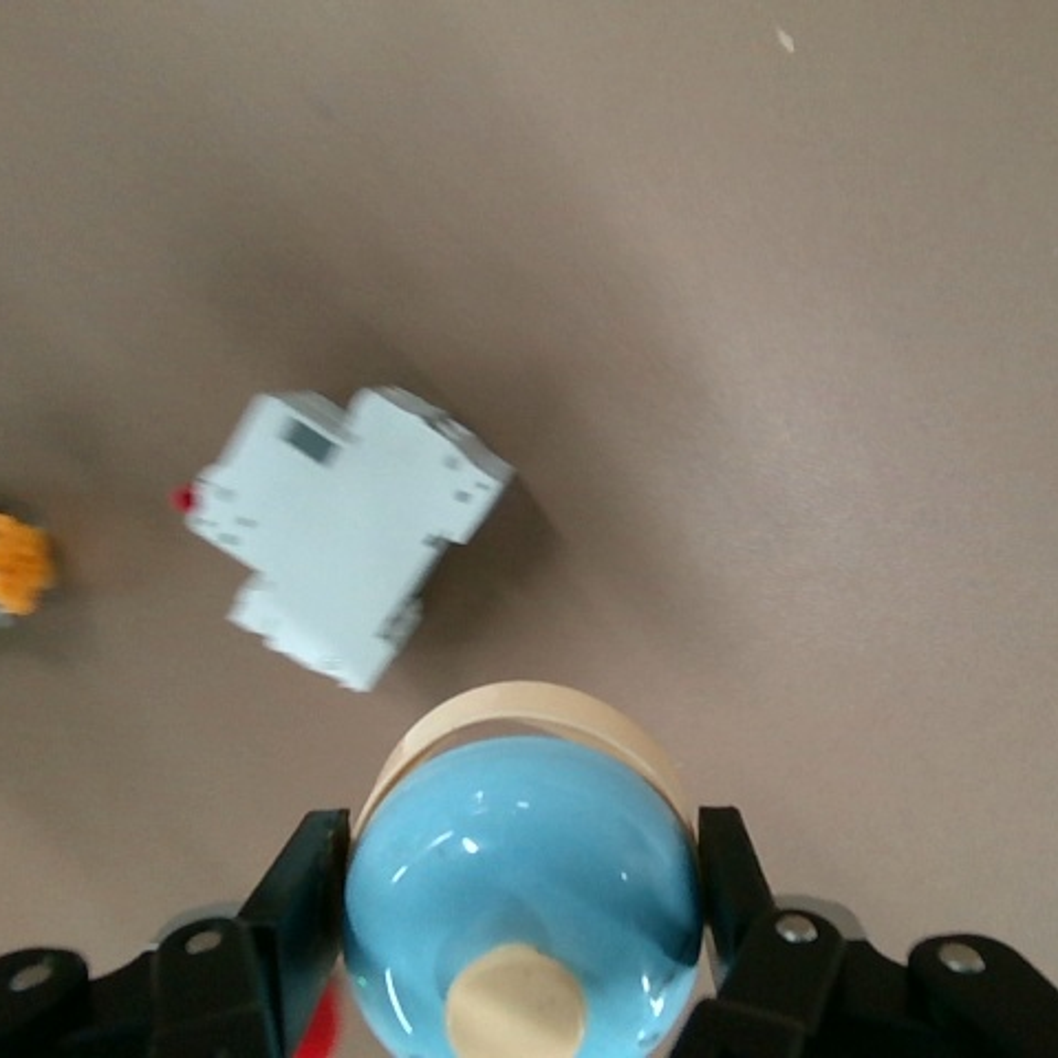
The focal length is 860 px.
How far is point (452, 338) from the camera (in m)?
0.255
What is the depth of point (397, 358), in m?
0.257
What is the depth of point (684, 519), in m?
0.262
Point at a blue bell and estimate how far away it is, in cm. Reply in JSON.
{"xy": [521, 878], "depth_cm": 12.2}
